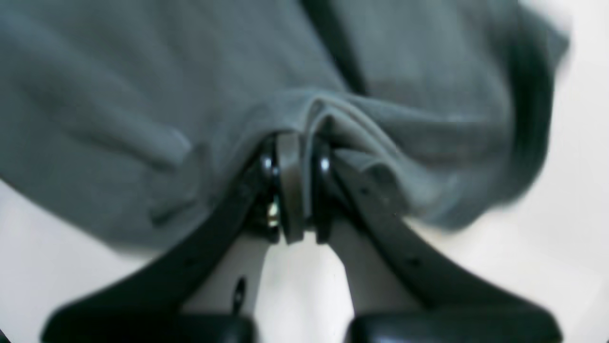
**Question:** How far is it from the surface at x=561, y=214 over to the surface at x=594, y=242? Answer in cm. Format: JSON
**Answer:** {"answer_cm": 4.4}

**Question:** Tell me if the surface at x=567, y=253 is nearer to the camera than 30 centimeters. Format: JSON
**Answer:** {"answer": true}

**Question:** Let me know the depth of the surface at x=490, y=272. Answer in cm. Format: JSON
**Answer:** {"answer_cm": 18.7}

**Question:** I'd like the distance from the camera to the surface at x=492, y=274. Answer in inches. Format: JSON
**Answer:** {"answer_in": 7.4}

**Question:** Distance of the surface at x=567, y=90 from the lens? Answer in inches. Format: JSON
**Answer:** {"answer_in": 7.3}

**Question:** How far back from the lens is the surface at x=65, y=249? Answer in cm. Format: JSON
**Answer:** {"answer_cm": 13.7}

